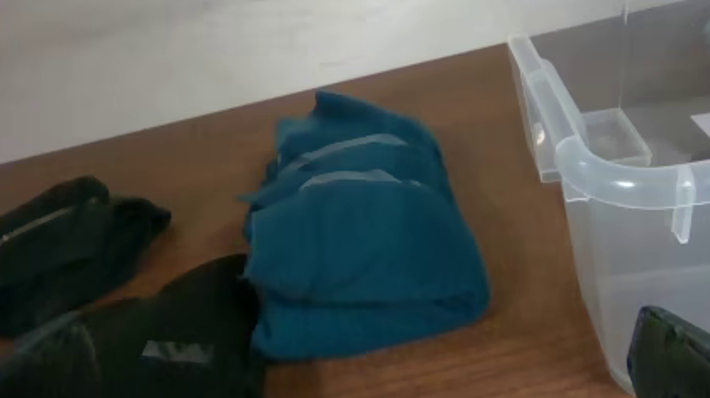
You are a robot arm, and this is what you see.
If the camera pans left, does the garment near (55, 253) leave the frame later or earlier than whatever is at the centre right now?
later
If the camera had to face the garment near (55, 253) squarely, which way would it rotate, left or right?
left
